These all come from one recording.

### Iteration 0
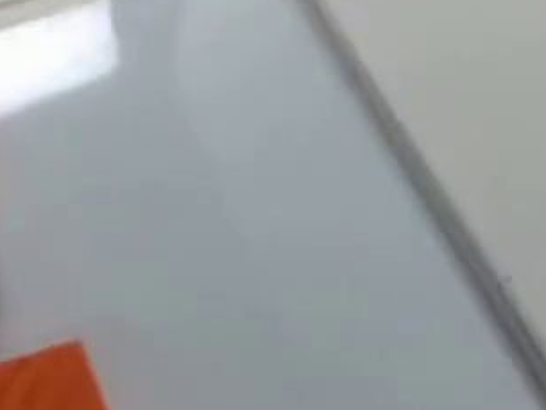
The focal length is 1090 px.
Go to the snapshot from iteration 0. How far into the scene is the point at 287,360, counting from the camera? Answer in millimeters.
about 421 millimeters

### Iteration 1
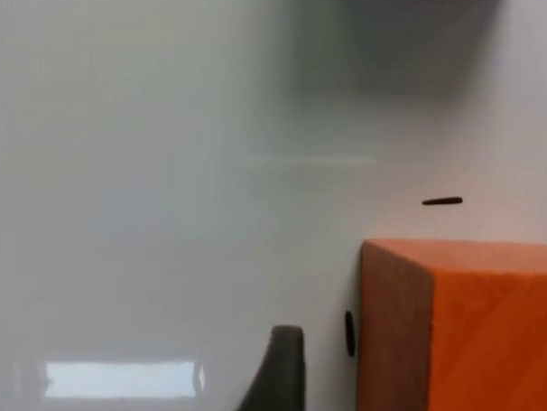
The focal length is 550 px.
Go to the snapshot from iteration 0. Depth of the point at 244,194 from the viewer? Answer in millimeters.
about 452 millimeters

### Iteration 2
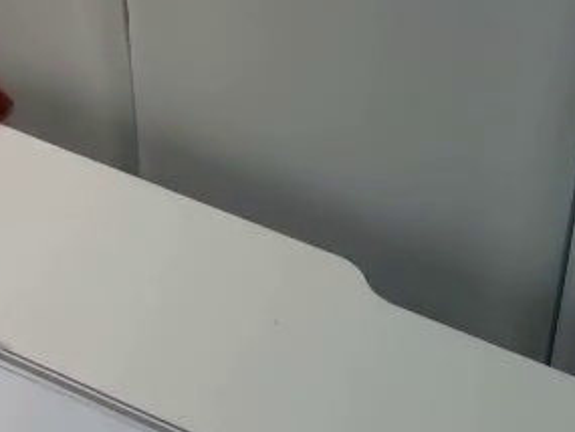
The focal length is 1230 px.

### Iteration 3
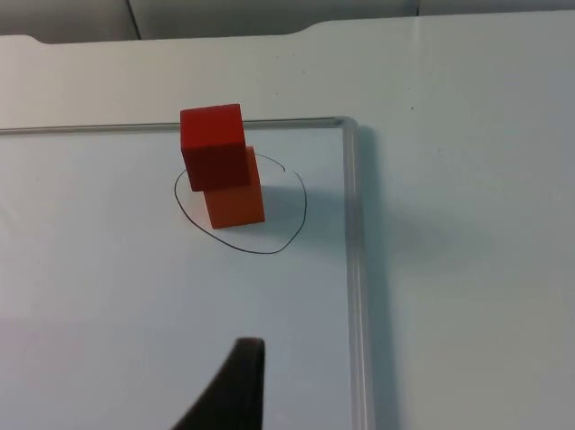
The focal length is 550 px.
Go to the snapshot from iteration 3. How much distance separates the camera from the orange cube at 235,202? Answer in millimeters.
about 474 millimeters
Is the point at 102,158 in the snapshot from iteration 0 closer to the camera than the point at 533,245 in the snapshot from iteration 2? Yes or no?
yes
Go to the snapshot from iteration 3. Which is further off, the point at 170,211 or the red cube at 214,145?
the point at 170,211
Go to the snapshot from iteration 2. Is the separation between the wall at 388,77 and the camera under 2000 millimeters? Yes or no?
yes
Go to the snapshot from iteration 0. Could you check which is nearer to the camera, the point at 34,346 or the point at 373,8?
the point at 34,346
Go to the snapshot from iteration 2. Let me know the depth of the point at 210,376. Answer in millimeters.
about 774 millimeters
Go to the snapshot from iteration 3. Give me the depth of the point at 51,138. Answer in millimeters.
about 616 millimeters
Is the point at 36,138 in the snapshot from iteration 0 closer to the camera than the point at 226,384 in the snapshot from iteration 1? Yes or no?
no
